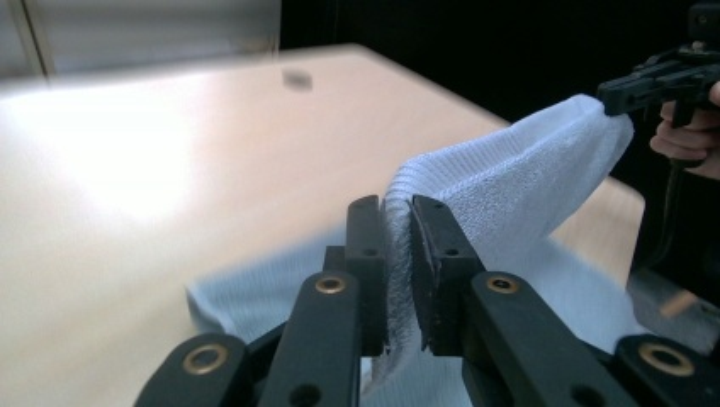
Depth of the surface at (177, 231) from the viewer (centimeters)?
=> 30.1
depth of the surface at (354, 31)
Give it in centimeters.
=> 153.2
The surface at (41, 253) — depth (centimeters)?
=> 25.7
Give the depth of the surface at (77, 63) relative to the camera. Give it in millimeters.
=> 1461
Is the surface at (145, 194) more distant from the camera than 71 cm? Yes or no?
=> No
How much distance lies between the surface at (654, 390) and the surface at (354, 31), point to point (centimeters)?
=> 166.2
